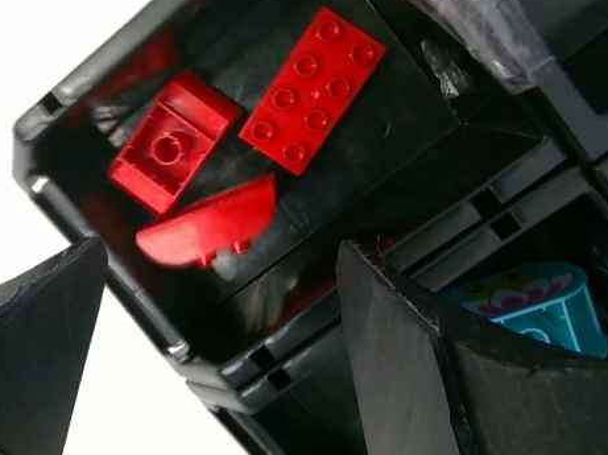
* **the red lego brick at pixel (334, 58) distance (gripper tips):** 11 centimetres
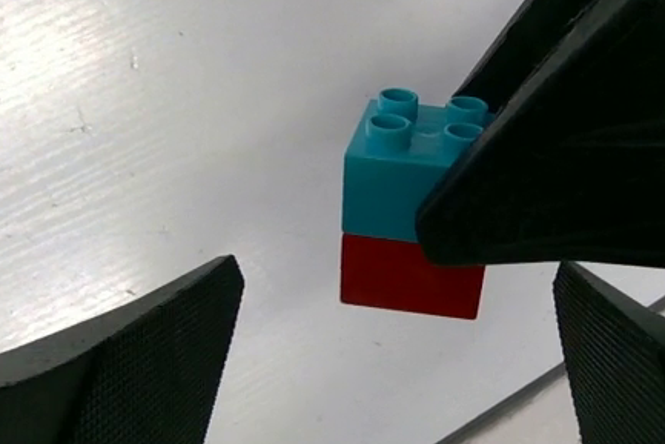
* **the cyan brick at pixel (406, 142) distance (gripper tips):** 4 centimetres
